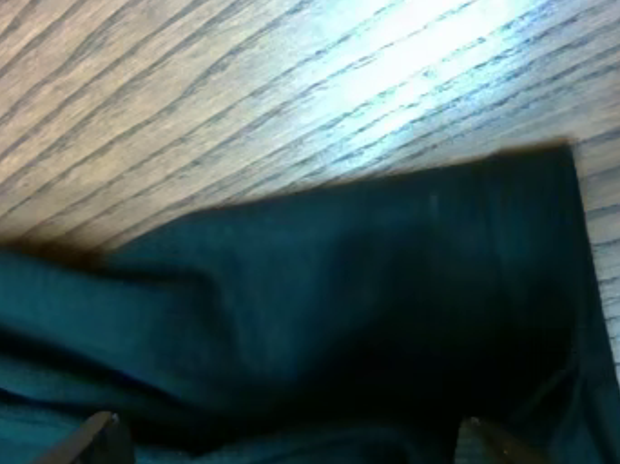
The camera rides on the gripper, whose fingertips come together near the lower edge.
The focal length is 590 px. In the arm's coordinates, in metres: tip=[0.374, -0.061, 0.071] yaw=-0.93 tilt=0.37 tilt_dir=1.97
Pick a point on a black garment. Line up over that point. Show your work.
Black garment: pixel (336, 316)
Going straight down, the gripper lands at: (390, 268)
Error right in the image ≈ -0.015 m
Error up in the image ≈ -0.017 m
Image right, in the arm's axes = (cos(yaw), sin(yaw)) = (cos(-0.93), sin(-0.93)) = (0.598, -0.802)
Image up, in the arm's axes = (-sin(yaw), cos(yaw)) = (0.802, 0.598)
Move = error right × image right + error up × image up = -0.015 × (0.598, -0.802) + (-0.017) × (0.802, 0.598) = (-0.023, 0.002) m
Target = tip + move = (0.374, -0.061) + (-0.023, 0.002) = (0.351, -0.059) m
Distance to move = √((-0.023)² + 0.002²) = 0.023 m
Lined up to begin with (within 0.02 m)? 0.023 ≥ 0.02, so no
